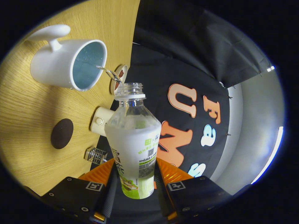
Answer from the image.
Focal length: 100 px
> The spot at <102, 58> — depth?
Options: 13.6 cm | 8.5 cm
8.5 cm
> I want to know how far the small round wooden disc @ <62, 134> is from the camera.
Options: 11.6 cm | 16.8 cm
16.8 cm
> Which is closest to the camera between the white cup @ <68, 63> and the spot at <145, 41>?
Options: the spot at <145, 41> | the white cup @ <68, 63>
the white cup @ <68, 63>
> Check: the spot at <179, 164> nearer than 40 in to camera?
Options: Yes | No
Yes
